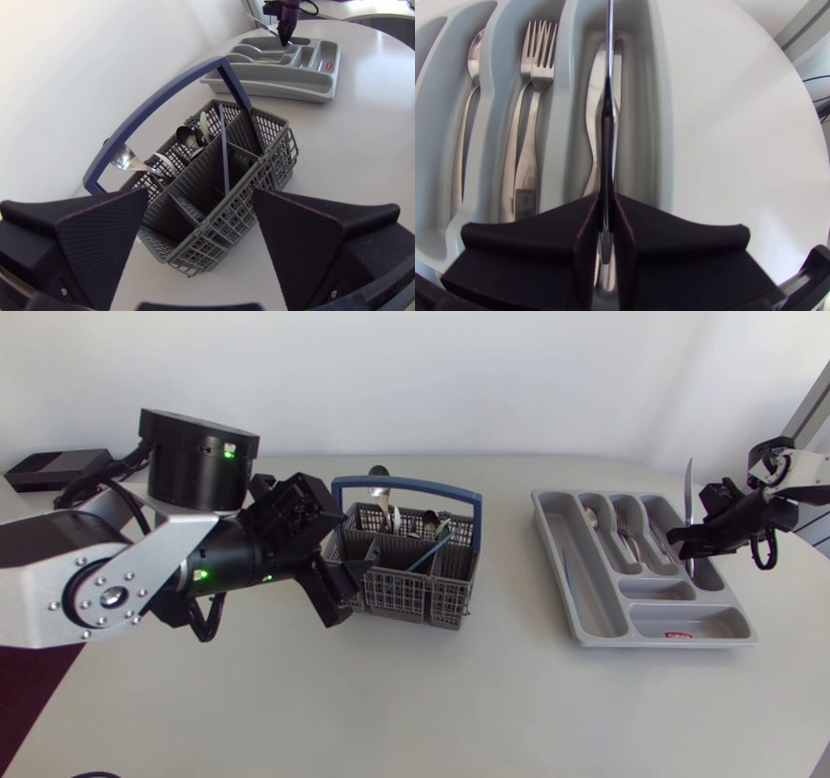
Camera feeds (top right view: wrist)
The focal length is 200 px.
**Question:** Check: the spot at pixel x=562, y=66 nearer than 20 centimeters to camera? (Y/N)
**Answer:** Y

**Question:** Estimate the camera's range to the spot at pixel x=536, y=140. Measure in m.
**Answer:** It's about 0.137 meters away.

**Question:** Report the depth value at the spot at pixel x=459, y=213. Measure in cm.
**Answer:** It's roughly 9.7 centimeters from the lens.

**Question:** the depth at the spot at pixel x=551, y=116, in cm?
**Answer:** It's about 12.6 centimeters away.

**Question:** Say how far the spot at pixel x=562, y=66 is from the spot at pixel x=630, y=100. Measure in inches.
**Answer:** Somewhere around 2.3 inches.

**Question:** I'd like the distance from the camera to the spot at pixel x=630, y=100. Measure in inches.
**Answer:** Depth: 5.9 inches.

